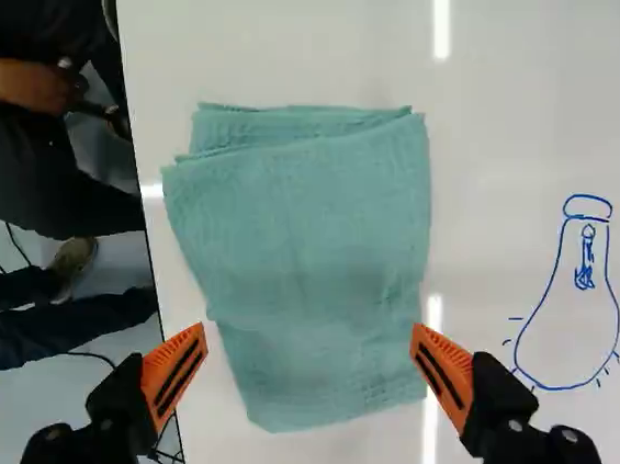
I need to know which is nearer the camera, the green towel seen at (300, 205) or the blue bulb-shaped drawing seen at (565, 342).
The green towel
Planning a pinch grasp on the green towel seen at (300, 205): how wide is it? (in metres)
0.176 m
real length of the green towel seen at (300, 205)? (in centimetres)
25.0 cm
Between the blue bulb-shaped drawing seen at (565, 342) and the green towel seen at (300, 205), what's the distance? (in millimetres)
251 mm
